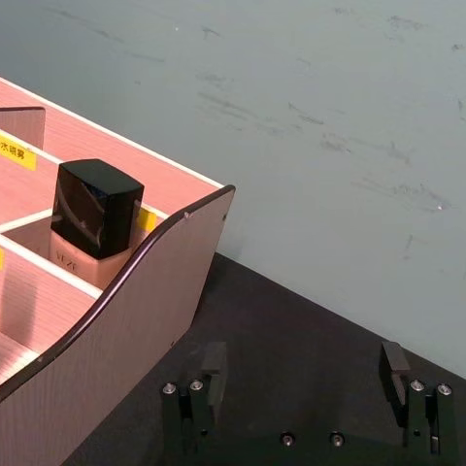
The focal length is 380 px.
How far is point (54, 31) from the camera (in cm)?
43.0
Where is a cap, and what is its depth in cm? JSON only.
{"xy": [97, 201], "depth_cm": 18.9}
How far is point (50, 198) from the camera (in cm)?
25.0
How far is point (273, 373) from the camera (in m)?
0.32
